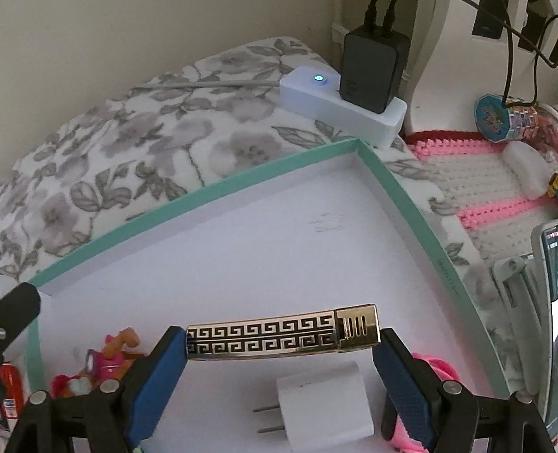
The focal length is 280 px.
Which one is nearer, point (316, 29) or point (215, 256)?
point (215, 256)

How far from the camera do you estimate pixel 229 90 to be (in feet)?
0.923

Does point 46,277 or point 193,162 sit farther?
point 193,162

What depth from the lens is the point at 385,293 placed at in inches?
6.27

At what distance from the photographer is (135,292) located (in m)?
0.170

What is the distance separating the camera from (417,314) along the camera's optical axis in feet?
0.494

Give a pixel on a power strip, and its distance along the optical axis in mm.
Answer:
[341,110], 219 mm

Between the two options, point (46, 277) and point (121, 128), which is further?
point (121, 128)

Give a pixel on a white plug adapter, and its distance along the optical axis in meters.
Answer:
[324,405], 0.108 meters

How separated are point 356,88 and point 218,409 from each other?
244 mm

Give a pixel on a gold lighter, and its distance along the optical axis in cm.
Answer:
[281,332], 9.8 cm

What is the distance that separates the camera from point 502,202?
0.207 meters

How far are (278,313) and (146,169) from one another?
0.171 m

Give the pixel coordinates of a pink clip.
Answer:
(447,371)

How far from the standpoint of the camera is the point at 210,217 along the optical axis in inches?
7.57

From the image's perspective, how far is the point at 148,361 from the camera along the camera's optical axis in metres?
0.076

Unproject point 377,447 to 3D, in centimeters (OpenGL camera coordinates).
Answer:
(5.7, -12.3, -11.2)

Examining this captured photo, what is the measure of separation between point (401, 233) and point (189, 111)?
0.237 metres

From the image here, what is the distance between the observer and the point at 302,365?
0.142 meters

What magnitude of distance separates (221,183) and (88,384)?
0.505 feet

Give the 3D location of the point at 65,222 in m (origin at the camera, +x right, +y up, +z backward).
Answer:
(-0.210, 0.010, -0.214)
